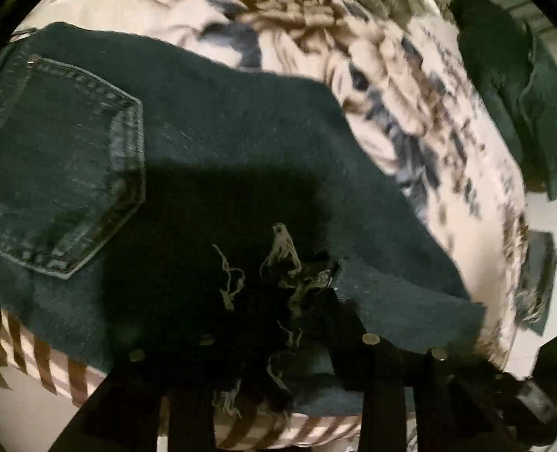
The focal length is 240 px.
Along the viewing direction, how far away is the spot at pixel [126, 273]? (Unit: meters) Roughly 0.101 meters.
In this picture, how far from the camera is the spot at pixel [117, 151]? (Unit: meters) Roughly 0.098 meters.
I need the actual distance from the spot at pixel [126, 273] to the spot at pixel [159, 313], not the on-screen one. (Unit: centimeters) Roughly 2.7 centimeters.
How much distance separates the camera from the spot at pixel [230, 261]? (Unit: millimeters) Roughly 123 millimeters.
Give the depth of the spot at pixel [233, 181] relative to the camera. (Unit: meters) Roughly 0.127 meters.
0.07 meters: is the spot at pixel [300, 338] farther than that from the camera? Yes.
